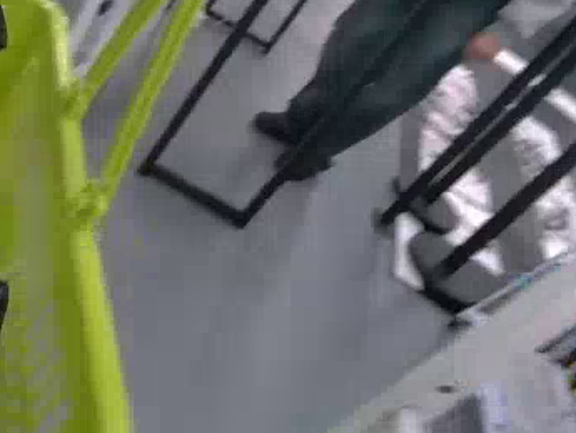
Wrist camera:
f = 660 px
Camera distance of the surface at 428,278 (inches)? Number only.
71.9
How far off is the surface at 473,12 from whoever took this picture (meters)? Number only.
1.497
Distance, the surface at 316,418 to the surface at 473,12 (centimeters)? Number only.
95.6
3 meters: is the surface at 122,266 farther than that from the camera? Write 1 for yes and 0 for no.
0
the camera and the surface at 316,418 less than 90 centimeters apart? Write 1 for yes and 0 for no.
0
